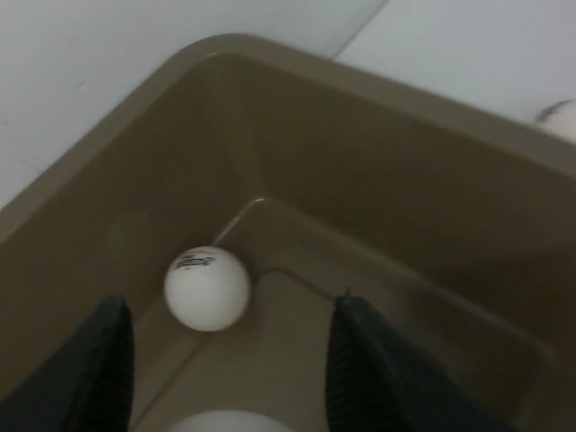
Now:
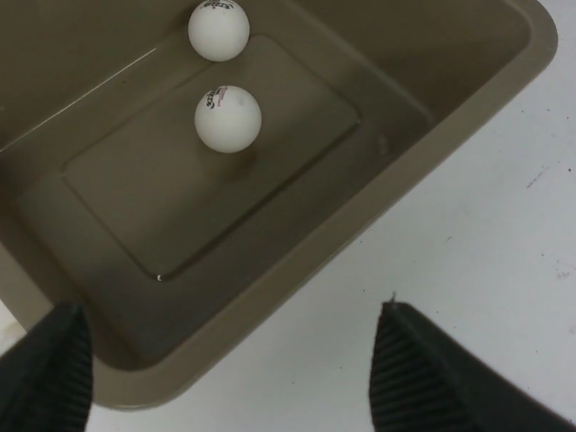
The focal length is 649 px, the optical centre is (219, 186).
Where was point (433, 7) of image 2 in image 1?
[494, 205]
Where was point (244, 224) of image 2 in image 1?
out of view
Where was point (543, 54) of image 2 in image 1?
out of view
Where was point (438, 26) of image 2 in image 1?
[511, 229]
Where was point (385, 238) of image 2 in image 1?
out of view
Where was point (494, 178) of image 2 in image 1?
out of view
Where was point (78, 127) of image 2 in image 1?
out of view
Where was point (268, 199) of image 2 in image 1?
out of view
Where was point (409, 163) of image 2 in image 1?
out of view
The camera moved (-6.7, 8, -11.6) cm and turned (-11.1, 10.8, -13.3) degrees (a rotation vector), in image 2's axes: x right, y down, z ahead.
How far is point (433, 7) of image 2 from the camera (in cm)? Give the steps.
Match in image 1: (494, 205)
Lens distortion: small
Without the rotation = (494, 205) rotated by (11.1, -10.8, 13.3) degrees = (364, 128)
Shift in y = 128 - 7 = 121 px
Pixels from centre = 128 - 186 = -58 px
Depth = (focal length * move down - pixels from centre * move ahead) / shift = (649 * 8 - (-58) * (-11.6)) / 121 = (5192 - 672.8) / 121 = 4519.2 / 121 = 37.3 cm
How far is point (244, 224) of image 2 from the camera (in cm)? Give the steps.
Match in image 1: out of view, so can't triangulate
Estimated depth ~ 37.5 cm
